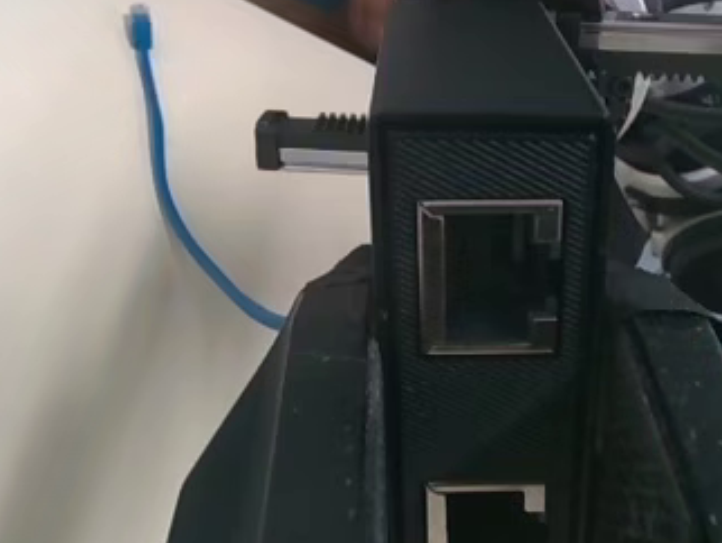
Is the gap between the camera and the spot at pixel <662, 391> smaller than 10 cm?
Yep.
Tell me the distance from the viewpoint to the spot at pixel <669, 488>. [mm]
62 mm.
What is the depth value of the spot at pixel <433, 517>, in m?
0.084 m.
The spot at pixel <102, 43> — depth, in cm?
45.6 cm.
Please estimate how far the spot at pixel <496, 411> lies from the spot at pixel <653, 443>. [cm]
1.8 cm.
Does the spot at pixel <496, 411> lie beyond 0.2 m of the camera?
Nope.
